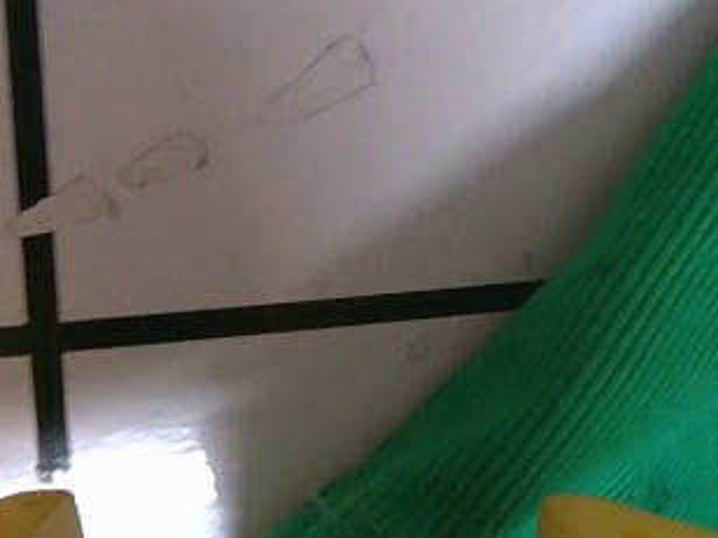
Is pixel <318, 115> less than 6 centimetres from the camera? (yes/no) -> No.
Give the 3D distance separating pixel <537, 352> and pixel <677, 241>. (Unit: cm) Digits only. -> 2.3
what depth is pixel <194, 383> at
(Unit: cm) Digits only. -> 11.7
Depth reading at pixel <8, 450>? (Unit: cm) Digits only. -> 11.2
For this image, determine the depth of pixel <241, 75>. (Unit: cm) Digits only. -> 10.8
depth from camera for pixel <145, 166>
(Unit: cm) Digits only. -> 10.7
